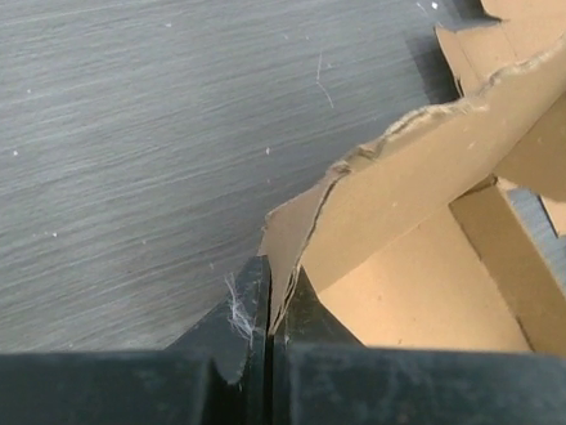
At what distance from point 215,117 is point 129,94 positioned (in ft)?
0.24

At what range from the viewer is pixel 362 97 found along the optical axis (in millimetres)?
481

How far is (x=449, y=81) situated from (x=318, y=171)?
0.18 metres

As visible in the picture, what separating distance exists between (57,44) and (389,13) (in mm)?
322

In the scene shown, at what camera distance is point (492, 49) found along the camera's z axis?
1.769 ft

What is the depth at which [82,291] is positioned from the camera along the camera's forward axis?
1.213ft

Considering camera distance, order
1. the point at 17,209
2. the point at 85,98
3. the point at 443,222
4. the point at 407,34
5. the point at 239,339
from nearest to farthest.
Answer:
1. the point at 239,339
2. the point at 17,209
3. the point at 85,98
4. the point at 443,222
5. the point at 407,34

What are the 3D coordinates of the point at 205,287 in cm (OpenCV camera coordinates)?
(-6.1, 5.9, 39.4)

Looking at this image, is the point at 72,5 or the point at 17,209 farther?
the point at 72,5

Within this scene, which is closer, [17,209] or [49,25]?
[17,209]

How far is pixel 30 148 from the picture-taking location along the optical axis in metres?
0.39

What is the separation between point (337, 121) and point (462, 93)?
12.2 cm

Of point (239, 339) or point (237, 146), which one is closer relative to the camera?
point (239, 339)

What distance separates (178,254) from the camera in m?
0.40

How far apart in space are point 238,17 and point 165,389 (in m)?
0.48

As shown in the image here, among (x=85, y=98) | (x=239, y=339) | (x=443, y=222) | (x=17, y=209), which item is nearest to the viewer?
(x=239, y=339)

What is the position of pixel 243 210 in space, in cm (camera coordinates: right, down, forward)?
(-3.3, -0.2, 42.0)

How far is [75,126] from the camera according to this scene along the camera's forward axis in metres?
0.40

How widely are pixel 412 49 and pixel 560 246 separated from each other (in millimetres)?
244

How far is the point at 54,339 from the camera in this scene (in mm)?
356

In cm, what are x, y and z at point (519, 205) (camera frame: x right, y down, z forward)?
(23.1, -0.7, 49.5)

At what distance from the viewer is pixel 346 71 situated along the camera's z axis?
1.589ft

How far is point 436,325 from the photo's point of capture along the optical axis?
0.42 meters
